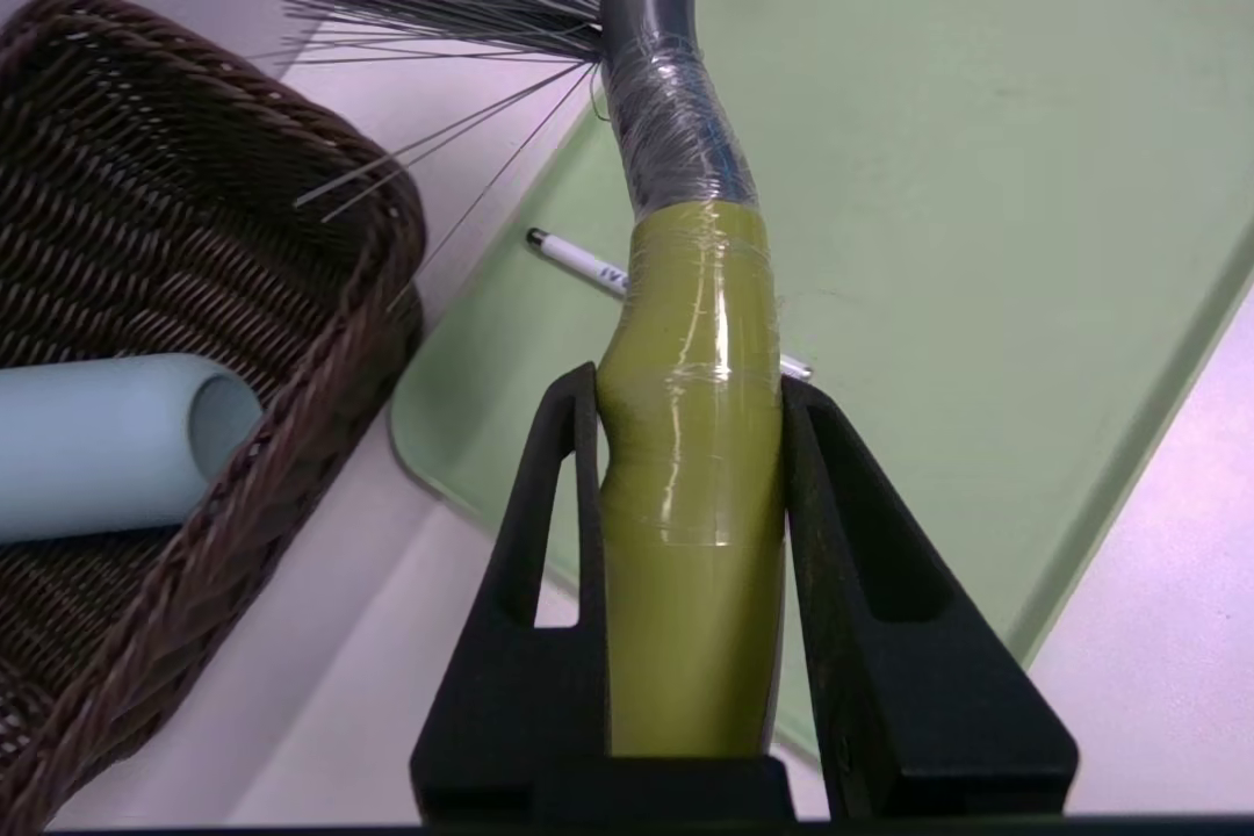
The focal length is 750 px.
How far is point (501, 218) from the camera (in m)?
0.347
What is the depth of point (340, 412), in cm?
29.1
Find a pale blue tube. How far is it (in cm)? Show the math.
Position in the image: (62, 466)
Edge pixels: (71, 362), (88, 534)
Size in pixels = sqrt((88 - 71)^2 + (534 - 362)^2) = 173 px
Physical size: about 6.7 cm
Depth = focal length * physical size / size in pixels = 750 * 6.7 / 173 = 29.0 cm
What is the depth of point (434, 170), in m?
0.361
